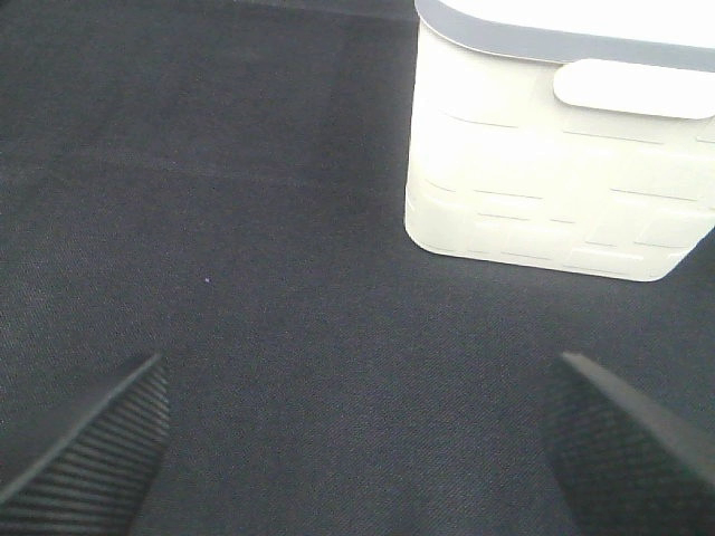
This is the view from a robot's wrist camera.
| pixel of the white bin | (x=536, y=168) |
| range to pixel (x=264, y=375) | 382mm |
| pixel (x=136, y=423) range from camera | 102mm |
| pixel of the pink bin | Not visible |
